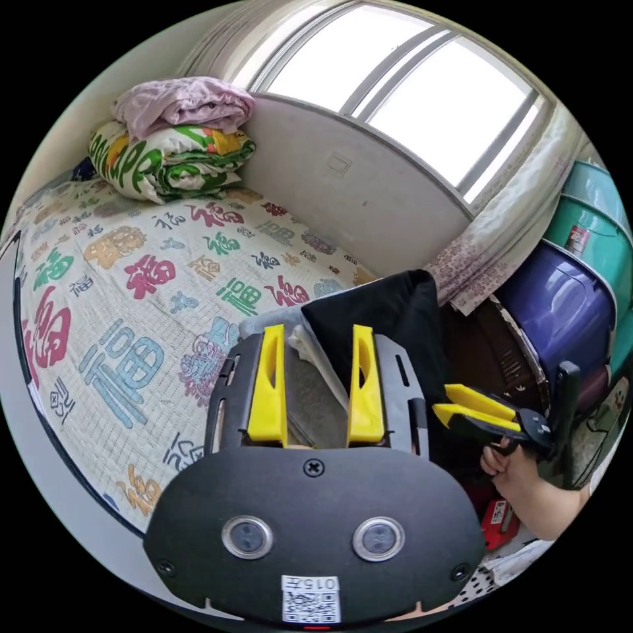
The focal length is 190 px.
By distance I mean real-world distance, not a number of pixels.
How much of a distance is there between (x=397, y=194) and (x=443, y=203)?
21.3cm

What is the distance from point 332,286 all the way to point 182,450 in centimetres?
60.6

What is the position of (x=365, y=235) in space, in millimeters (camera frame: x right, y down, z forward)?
(222, -416, 813)

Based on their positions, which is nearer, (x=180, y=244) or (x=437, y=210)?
(x=180, y=244)

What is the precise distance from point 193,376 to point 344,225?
85.4 centimetres

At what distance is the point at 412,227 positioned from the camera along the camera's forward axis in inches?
28.20

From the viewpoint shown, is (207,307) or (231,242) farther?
(231,242)

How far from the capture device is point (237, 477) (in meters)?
0.041

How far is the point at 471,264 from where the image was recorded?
0.559 metres

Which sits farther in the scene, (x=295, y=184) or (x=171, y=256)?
(x=295, y=184)

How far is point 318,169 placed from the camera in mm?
681

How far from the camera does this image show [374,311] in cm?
26.6

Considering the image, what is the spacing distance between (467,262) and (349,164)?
642 mm

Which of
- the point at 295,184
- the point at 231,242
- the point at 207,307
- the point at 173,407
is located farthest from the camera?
the point at 295,184

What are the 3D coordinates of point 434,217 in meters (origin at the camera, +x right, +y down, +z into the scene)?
(0.512, -0.471, 0.652)

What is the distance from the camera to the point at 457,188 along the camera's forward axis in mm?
679

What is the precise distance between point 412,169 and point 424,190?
108 mm

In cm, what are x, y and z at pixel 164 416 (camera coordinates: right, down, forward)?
(-22.4, 13.5, 19.1)

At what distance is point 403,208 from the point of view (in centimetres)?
68.1

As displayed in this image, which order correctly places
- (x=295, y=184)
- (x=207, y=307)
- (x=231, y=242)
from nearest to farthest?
(x=207, y=307), (x=231, y=242), (x=295, y=184)

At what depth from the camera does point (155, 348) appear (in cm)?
23.5

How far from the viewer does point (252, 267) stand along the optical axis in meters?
0.494

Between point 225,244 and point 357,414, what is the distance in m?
0.585
